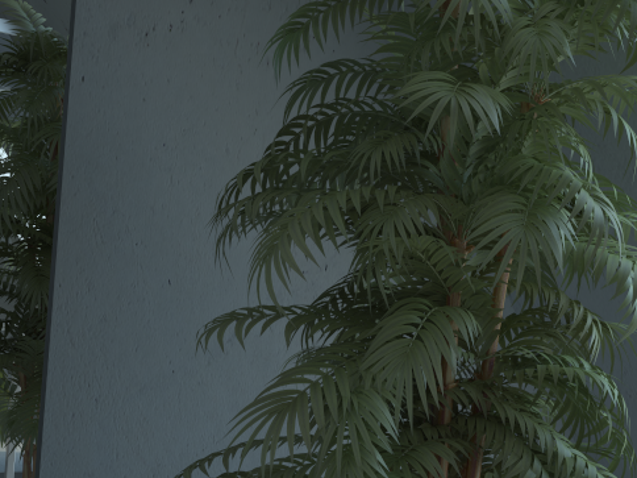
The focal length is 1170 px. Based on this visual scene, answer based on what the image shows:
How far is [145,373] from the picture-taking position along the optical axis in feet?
9.63

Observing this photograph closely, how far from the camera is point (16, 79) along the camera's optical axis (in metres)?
2.79

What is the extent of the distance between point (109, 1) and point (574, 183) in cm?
154

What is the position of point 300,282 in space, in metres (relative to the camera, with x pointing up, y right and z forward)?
(-0.12, -0.05, 3.17)

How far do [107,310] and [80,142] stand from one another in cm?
40

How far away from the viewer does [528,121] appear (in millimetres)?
1852

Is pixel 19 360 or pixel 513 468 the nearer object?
pixel 513 468

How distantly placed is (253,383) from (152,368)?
0.29 m

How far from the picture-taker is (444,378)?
2.04 m

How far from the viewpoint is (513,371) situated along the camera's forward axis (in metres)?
2.09

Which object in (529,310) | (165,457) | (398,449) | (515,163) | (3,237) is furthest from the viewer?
(165,457)

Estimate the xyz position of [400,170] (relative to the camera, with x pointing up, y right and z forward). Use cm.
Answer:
(12, 14, 201)

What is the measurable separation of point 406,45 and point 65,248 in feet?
3.76

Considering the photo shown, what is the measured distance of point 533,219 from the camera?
174 centimetres

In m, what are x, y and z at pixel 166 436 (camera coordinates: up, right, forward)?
(-0.50, -0.38, 2.96)

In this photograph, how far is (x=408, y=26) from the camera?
6.55 feet

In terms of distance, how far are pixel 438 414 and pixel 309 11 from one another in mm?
807

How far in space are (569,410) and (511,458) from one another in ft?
1.17

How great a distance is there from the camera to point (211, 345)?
303 centimetres

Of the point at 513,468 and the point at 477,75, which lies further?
the point at 477,75

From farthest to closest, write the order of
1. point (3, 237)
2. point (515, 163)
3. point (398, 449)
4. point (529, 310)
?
point (3, 237), point (529, 310), point (398, 449), point (515, 163)

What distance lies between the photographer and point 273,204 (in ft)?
6.89
